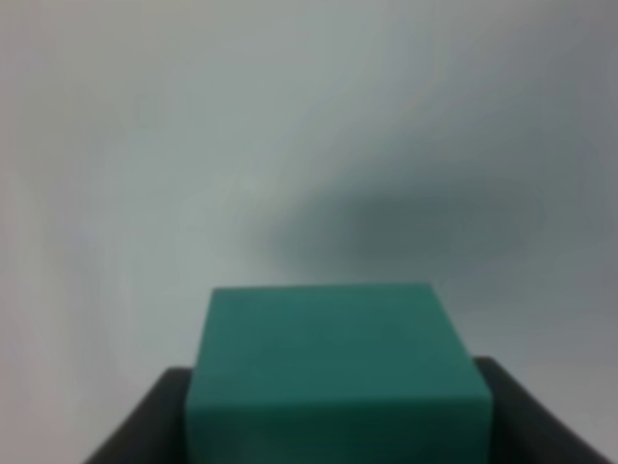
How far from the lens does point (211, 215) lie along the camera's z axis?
225 mm

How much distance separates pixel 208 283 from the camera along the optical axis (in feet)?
0.746

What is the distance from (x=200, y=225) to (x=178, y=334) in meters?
0.035

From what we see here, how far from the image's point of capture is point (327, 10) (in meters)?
0.213

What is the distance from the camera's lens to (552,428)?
11.4 centimetres

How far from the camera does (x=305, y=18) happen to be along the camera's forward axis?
214 mm

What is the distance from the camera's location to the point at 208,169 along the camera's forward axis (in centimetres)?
22.3

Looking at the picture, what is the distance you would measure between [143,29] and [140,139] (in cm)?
3.3

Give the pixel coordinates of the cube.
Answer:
(338,365)

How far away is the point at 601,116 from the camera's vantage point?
0.683 feet

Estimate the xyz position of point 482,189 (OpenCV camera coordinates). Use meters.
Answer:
(0.050, -0.012, 0.214)

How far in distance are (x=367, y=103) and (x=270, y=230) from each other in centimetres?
4.8

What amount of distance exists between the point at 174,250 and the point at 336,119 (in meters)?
0.064

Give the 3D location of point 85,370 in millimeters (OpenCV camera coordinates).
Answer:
(-71, 44, 235)

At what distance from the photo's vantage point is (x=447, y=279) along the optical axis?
0.218 m
